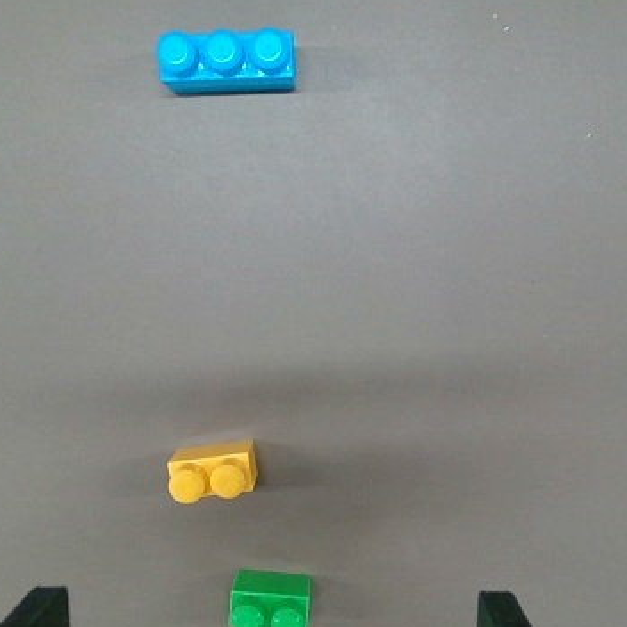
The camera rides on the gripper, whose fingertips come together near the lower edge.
Along the gripper's pointing direction, how far is the fingertip plane from the block at (221, 61)? A rough figure will do. Spell it out.
Thirty-two centimetres
Given the gripper's current pointing direction, how far ahead of the fingertips is the green brick? A rough figure will do. Spell it out.
Thirty-six centimetres
In which direction and by how much should the end effector translate sideways to align with the block at (221, 61)? A rough figure will do. Spell it out.
Six centimetres to the left
